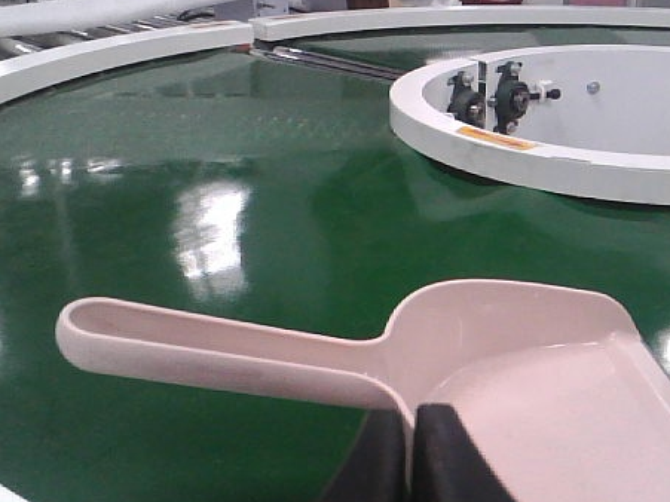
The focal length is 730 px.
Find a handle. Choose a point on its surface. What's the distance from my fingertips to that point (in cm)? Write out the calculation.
Where the fingertips would meet: pixel (407, 457), depth ~ 12.0 cm
Handle: pixel (118, 337), depth ~ 24.5 cm
Forward = object depth - fingertip depth = 24.5 - 12.0 = 12.5 cm
Right of the fingertips ~ -9.6 cm
Down from the fingertips ~ -0.9 cm
Straight-line distance = sqrt(forward**2 + right**2 + down**2) = sqrt(12.5**2 + (-9.6)**2 + (-0.9)**2) = 15.8 cm
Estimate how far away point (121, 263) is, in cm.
53.2
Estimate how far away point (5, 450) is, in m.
0.348
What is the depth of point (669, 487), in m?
0.322
